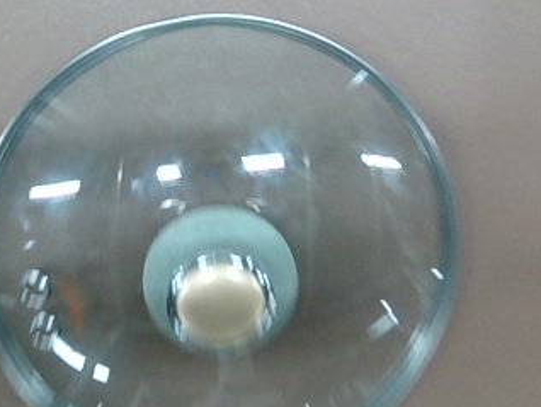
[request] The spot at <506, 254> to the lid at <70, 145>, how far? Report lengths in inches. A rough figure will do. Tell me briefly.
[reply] Roughly 9 inches.
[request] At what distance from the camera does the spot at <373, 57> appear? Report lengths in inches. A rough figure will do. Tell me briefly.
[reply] The spot at <373, 57> sits about 13 inches away.
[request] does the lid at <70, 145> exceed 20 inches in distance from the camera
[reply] No
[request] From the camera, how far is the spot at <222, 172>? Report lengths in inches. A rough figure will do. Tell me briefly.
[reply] 13 inches from the camera.
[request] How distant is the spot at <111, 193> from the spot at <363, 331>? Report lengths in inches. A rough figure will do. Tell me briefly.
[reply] I'd say 6 inches.
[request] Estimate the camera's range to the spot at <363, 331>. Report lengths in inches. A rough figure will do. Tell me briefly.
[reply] The spot at <363, 331> sits about 14 inches away.
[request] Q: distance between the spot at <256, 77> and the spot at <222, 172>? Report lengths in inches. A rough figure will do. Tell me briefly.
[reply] Approximately 2 inches.
